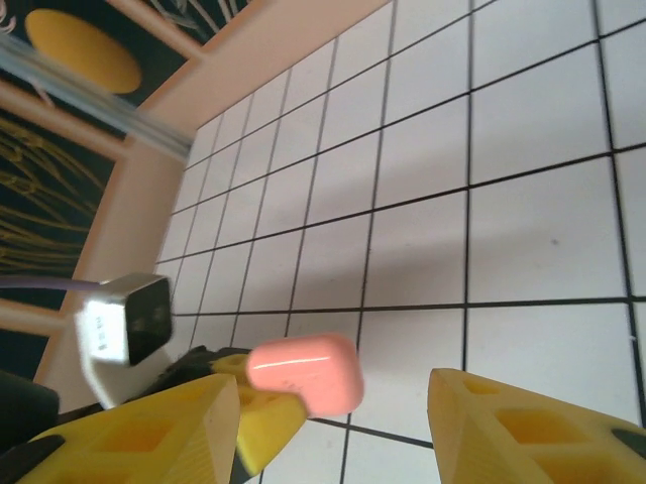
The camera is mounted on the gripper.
Q1. Left or right of the claw is the white tile at pixel (543, 229)?
A1. right

Q2. how far is the white tile at pixel (543, 229) in front of gripper along the direction its pointing
[metres]
A2. 0.186 m

